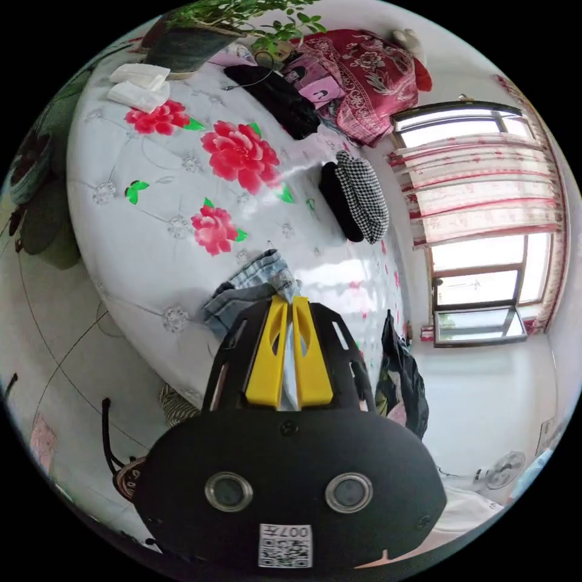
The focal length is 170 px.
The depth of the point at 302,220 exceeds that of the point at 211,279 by 15.3 cm.
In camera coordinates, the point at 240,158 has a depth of 22.4 cm.
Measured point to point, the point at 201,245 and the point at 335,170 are 48.4 cm apart.
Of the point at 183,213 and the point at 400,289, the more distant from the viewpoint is the point at 400,289.
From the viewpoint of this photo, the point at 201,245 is 18.4 cm away.
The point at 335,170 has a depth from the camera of 43.8 cm.
